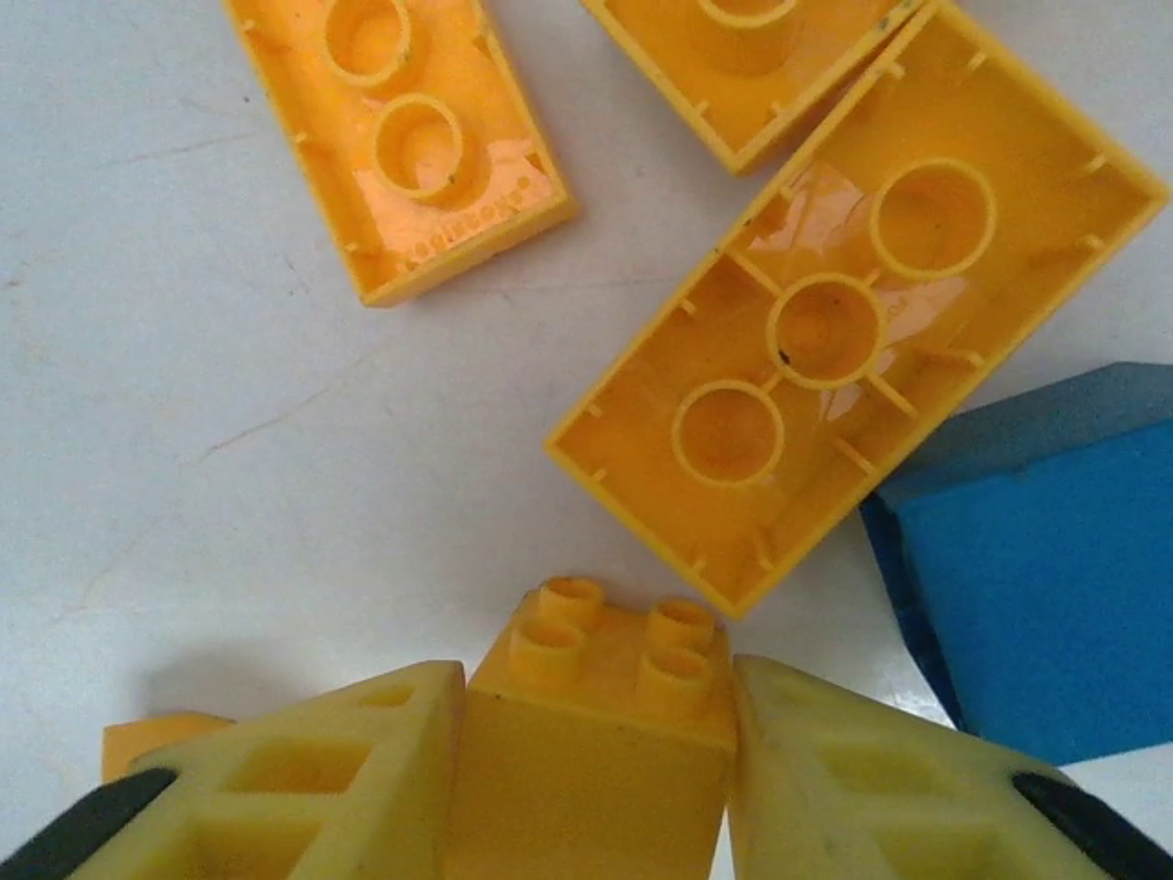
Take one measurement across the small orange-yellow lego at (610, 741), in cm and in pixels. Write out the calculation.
Real size ≈ 3.0 cm
Edge pixels: (464, 721), (733, 758)
Size in pixels = √((733 - 464)² + (758 - 721)²) = 272 px
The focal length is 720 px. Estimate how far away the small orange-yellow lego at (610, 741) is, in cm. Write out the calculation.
Distance = focal length × real size / size in pixels = 720 × 3.0 / 272 = 7.9 cm
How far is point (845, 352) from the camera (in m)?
0.08
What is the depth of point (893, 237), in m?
0.08
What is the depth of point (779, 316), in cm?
8.3
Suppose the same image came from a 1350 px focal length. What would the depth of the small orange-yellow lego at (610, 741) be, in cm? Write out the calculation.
Distance = focal length × real size / size in pixels = 1350 × 3.0 / 272 = 14.9 cm
